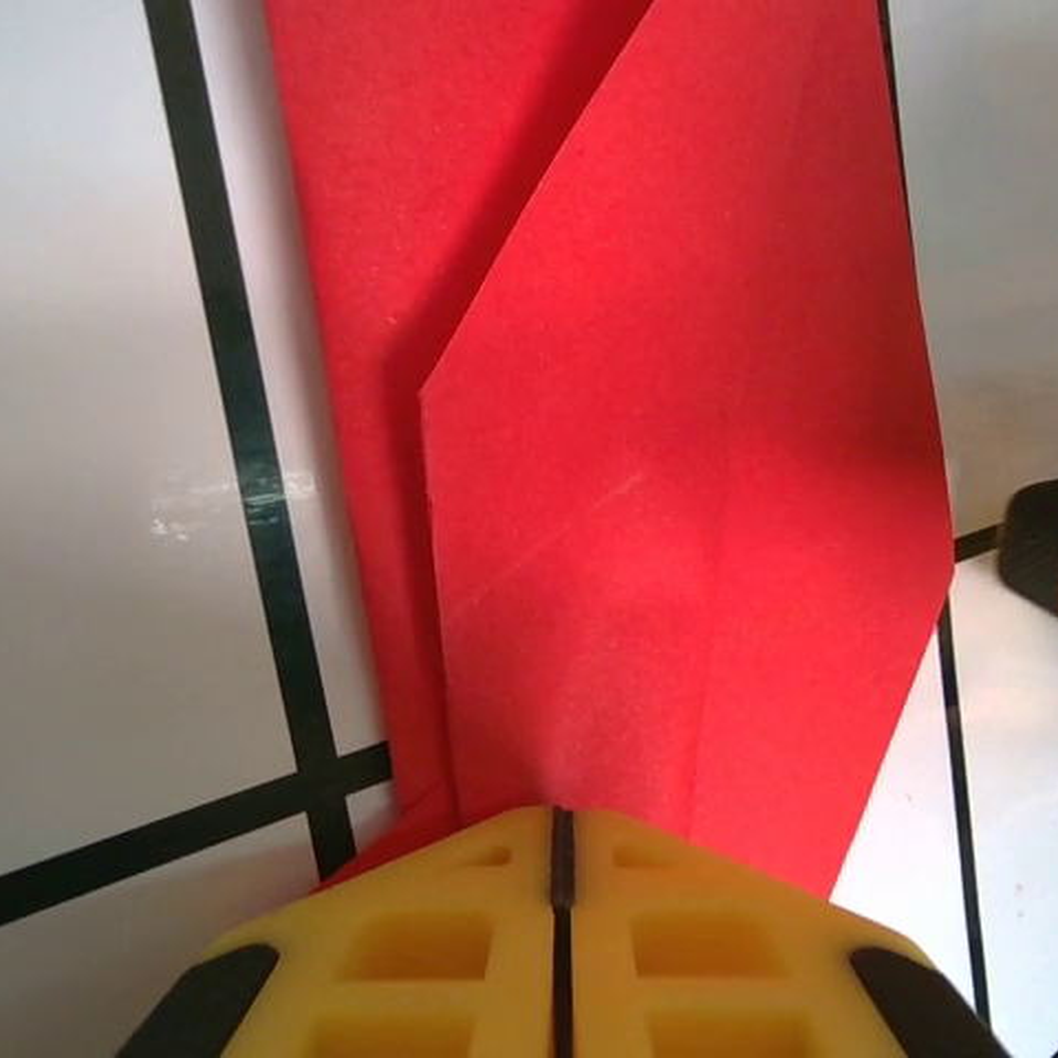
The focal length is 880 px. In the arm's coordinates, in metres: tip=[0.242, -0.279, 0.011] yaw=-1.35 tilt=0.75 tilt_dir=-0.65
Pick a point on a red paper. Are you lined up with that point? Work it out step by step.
Red paper: pixel (691, 538)
Going straight down, the gripper lands at: (546, 842)
Gap right in the picture ≈ 0.019 m
Gap up in the picture ≈ 0.034 m
Picture right, in the arm's axes = (cos(yaw), sin(yaw)) = (cos(-1.35), sin(-1.35)) = (0.219, -0.976)
Picture up, in the arm's axes = (-sin(yaw), cos(yaw)) = (0.976, 0.219)
Move = gap right × picture right + gap up × picture up = 0.019 × (0.219, -0.976) + 0.034 × (0.976, 0.219) = (0.037, -0.011) m
Goal = tip + move = (0.242, -0.279) + (0.037, -0.011) = (0.279, -0.290) m
Length of the move = √(0.037² + (-0.011)²) = 0.039 m
Lined up (within 0.02 m)? 0.039 ≥ 0.02, so no
